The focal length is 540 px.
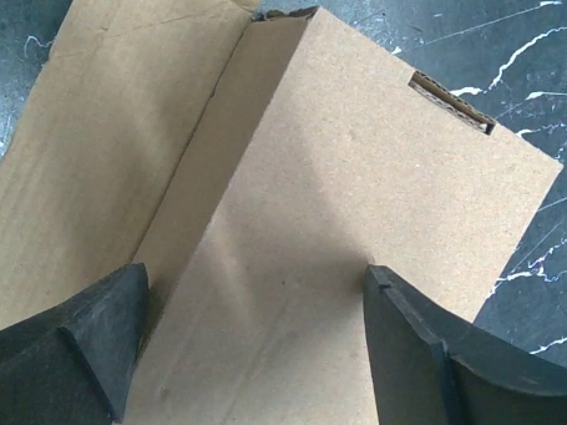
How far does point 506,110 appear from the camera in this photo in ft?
0.684

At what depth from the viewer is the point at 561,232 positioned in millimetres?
234

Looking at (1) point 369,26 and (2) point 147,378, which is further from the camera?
(1) point 369,26

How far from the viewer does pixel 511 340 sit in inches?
9.59

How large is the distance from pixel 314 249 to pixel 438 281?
0.039 m

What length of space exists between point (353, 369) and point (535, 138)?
0.411 feet

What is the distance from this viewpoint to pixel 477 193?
0.496 feet

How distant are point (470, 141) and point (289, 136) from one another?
0.166 ft

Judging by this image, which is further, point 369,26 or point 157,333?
point 369,26

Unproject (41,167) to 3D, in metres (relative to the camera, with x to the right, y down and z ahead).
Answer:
(-0.075, -0.014, 0.166)

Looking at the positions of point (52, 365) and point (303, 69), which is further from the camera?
point (303, 69)

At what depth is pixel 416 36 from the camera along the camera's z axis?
189mm

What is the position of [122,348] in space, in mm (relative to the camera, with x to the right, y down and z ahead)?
(-37, 31, 124)

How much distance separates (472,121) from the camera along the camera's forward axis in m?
0.145

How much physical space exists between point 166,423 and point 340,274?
6.2 centimetres

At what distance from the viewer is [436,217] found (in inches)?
5.92

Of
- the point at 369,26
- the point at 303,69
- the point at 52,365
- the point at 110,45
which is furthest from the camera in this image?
the point at 369,26

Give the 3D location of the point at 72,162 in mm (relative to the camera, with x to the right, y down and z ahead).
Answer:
(-66, -16, 168)

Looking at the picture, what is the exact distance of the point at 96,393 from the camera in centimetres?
10.6

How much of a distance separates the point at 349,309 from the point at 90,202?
8.9 cm

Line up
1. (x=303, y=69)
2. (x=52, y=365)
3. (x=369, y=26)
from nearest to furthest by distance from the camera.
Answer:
(x=52, y=365), (x=303, y=69), (x=369, y=26)

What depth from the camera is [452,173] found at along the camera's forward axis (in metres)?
0.148
